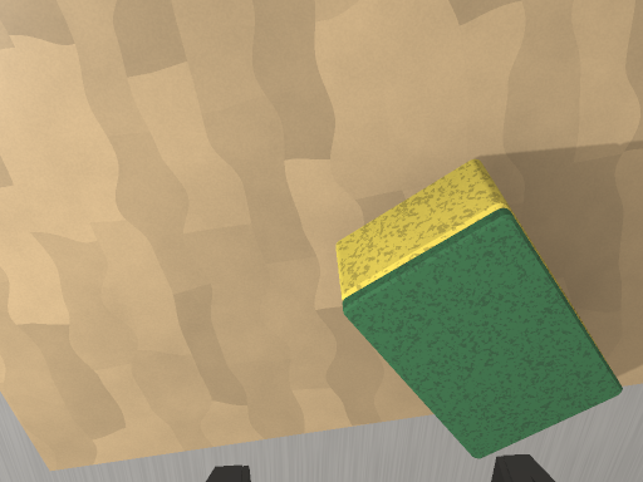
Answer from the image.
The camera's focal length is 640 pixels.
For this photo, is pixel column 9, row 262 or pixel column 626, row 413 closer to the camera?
pixel column 9, row 262
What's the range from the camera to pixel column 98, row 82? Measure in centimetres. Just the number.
20.0
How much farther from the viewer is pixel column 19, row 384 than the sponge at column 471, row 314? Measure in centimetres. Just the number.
6.3
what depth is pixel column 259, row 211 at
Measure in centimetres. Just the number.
22.8
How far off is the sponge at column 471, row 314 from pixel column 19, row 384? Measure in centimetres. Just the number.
19.1
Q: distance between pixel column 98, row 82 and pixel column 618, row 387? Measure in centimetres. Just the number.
20.5
